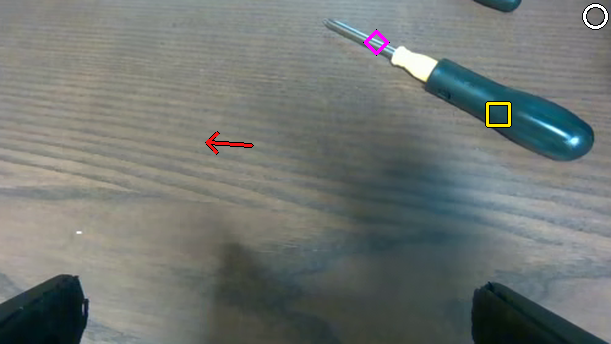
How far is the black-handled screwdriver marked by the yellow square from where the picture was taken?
Roughly 192 mm
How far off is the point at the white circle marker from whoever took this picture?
Roughly 229 mm
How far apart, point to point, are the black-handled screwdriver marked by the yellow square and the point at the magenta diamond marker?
Roughly 79 mm
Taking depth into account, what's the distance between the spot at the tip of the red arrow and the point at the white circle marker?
Roughly 227 mm
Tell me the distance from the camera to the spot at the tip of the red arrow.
Roughly 212 mm
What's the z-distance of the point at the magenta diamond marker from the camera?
Roughly 231 mm
